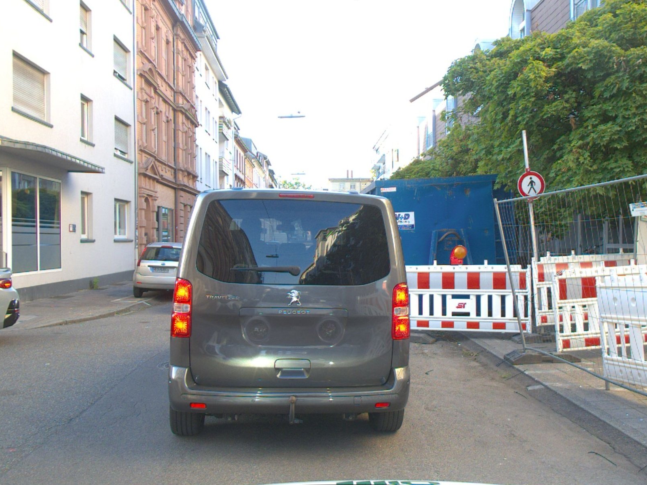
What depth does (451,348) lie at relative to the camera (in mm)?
9705

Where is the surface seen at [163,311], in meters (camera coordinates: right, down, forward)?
(-3.66, 1.49, 15.17)

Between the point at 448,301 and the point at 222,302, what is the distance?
7693 mm

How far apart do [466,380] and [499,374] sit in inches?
22.2

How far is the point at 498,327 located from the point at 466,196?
276 centimetres

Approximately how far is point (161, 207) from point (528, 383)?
2538cm

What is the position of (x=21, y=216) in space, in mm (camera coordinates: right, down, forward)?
(-7423, -619, 16407)

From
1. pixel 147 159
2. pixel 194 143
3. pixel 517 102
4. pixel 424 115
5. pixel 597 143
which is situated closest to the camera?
pixel 597 143

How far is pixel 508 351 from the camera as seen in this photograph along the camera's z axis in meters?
9.10

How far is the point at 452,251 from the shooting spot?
11666 mm

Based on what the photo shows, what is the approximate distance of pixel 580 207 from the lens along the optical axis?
46.7ft

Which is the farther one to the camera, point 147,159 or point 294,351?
point 147,159

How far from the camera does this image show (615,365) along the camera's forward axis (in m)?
6.36

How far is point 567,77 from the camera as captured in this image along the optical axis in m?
9.96

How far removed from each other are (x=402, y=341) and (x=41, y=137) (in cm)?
1494

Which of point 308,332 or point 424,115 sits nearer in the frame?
point 308,332

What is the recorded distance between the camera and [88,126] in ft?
69.2

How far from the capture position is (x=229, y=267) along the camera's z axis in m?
4.78

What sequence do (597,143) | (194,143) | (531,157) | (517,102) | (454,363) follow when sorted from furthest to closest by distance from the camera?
(194,143) > (531,157) > (517,102) > (597,143) > (454,363)

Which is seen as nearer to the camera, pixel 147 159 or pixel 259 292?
pixel 259 292

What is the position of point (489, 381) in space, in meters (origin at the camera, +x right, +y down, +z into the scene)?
(1.88, 1.50, 7.33)

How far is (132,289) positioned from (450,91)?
12725mm

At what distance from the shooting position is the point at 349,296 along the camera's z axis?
15.5 feet
